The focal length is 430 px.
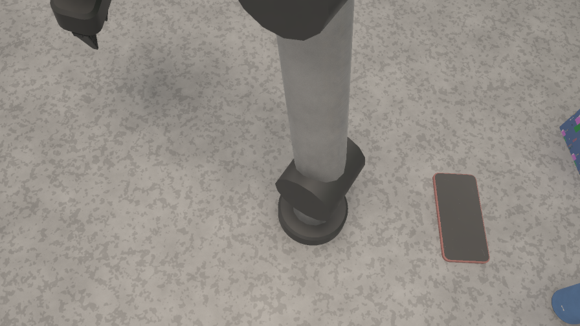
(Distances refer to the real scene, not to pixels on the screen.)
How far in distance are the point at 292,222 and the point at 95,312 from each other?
32.4 centimetres

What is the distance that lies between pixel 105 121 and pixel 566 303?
811mm

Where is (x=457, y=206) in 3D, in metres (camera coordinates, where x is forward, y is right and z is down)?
(0.727, 0.285, 0.073)

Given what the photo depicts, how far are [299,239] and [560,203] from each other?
0.463 m

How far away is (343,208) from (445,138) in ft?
0.850

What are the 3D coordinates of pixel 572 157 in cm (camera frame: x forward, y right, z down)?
(78.7, 51.9, -1.0)

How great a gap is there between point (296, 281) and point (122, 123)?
1.394ft

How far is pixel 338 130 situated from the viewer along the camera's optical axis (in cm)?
45.4

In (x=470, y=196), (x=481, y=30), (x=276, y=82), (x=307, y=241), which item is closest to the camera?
(x=307, y=241)

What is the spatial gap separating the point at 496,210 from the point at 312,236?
32.9 cm

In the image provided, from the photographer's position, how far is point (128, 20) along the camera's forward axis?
35.45 inches

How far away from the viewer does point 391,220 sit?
72.0 centimetres

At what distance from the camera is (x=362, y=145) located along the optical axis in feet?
2.570

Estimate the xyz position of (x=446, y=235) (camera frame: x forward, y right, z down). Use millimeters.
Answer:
(703, 258, 118)

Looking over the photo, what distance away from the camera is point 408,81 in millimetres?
854

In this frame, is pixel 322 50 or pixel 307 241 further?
pixel 307 241

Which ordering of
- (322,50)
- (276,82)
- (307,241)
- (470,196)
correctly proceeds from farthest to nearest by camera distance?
1. (276,82)
2. (470,196)
3. (307,241)
4. (322,50)

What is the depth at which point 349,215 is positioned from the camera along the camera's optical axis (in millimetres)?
722

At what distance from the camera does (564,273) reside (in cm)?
69.0

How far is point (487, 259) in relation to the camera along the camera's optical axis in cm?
68.7

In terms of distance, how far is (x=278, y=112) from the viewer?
2.657 feet

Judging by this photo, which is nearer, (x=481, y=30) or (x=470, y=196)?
(x=470, y=196)

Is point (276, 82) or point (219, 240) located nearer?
point (219, 240)
